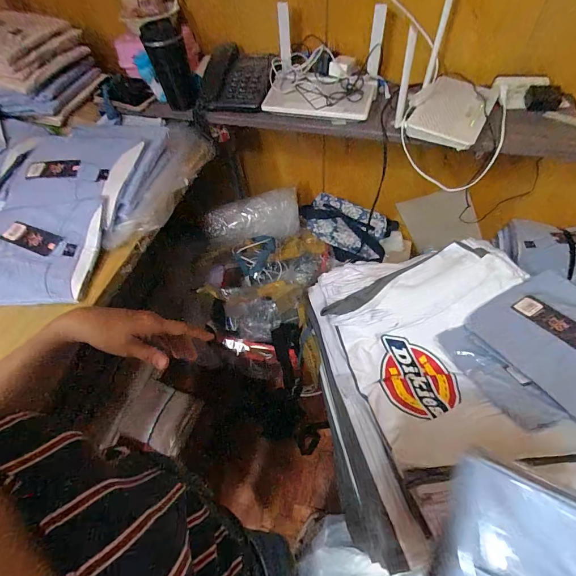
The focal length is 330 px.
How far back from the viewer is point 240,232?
0.976 meters

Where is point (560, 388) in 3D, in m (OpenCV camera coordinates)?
(0.427, 0.157, 0.517)

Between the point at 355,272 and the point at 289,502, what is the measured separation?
0.864 metres

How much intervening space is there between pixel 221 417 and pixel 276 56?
3.924 ft

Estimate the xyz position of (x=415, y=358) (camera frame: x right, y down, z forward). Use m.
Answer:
(0.255, 0.140, 0.662)

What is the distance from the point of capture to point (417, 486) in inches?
18.27

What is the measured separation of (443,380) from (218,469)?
0.957 m

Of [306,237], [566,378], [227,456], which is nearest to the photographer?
[566,378]

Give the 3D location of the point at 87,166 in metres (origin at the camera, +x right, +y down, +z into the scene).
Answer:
(-0.397, -0.241, 0.655)

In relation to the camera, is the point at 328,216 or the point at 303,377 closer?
the point at 328,216

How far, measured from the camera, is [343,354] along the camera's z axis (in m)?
0.724

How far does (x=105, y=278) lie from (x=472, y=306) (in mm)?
707

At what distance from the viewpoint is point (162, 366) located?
13.94 inches

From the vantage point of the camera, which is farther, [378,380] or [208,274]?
[208,274]

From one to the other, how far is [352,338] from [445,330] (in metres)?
0.183

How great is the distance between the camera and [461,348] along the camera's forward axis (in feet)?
2.063

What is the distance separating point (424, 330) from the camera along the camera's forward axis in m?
0.670

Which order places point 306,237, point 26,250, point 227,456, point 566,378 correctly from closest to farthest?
point 566,378, point 26,250, point 306,237, point 227,456

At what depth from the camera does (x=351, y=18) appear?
840 mm

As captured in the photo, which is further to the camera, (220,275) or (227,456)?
(227,456)

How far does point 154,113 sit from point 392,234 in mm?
777

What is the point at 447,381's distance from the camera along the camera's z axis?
2.036 feet

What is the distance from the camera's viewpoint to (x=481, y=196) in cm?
90.7
